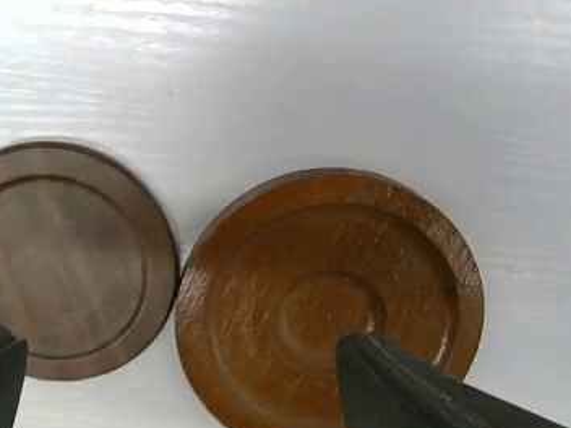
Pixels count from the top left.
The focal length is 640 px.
From the lens, point (341, 47) is about 21.9 centimeters away.
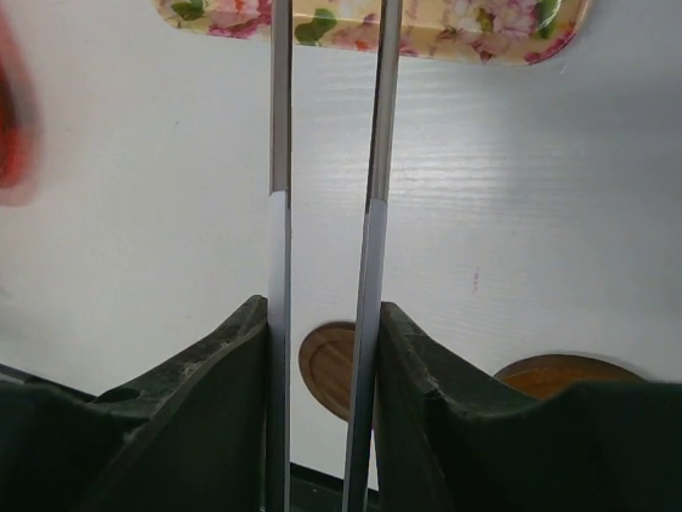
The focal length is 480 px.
From the lens, point (615, 367) is about 25.1 centimeters away.
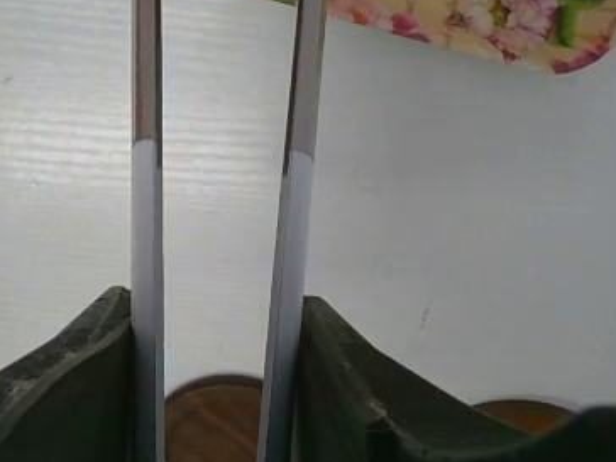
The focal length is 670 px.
From the lens, point (435, 308) is about 30.5 centimeters away.
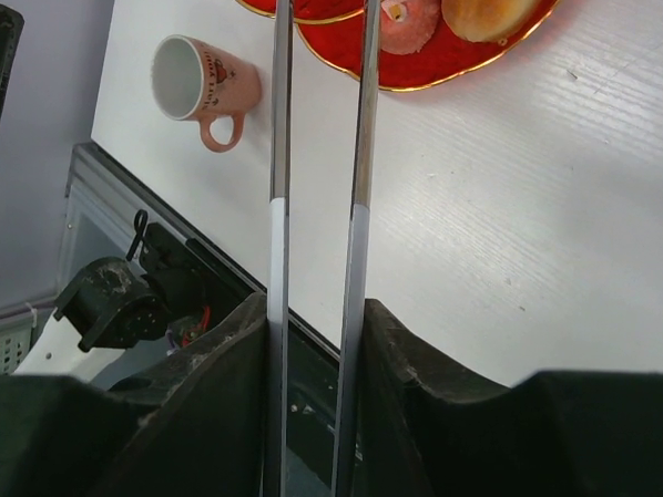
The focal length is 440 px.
From the lens, point (240, 116) is about 42.1 centimeters away.
